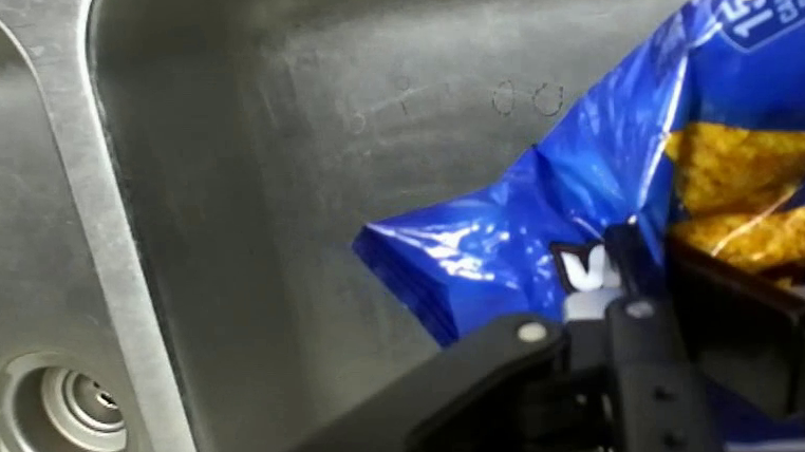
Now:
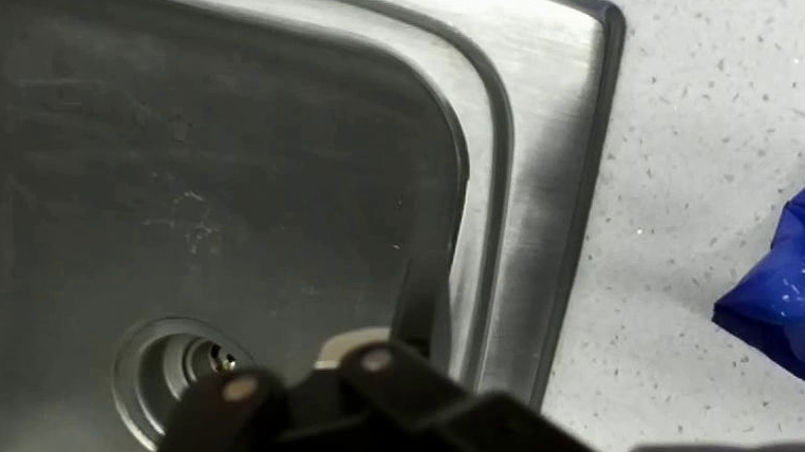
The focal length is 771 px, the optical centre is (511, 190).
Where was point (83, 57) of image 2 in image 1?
[423, 58]
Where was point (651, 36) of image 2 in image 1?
out of view
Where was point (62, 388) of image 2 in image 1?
hidden
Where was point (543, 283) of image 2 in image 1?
out of view
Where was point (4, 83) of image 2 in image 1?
[342, 121]
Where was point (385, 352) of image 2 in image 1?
on the gripper
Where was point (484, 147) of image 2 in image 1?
out of view
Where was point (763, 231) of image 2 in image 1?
out of view
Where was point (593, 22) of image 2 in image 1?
out of view
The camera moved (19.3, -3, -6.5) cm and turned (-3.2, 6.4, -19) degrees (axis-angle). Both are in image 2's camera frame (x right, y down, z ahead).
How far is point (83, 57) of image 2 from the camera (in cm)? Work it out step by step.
In image 1: (423, 58)
Lens distortion: small
Without the rotation = (423, 58) rotated by (3.2, -6.4, 19) degrees = (391, -25)
Parallax in x = 391 - 83 = 308 px
Pixels from centre = 391 - 511 = -120 px
Depth = (focal length * move right - pixels from centre * move ahead) / parallax = (771 * 19.3 - (-120) * (-6.5)) / 308 = (14880.3 - 780) / 308 = 14100.3 / 308 = 45.8 cm
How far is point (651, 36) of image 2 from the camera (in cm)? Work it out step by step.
In image 1: out of view, so can't triangulate
Depth: about 27.8 cm
